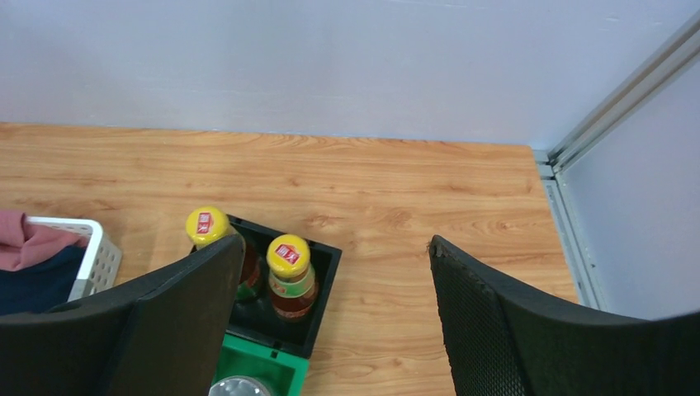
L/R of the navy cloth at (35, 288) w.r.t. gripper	left
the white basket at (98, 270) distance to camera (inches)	15
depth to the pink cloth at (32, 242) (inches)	15
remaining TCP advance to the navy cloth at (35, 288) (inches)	3
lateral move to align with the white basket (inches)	left 11
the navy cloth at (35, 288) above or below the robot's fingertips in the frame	below
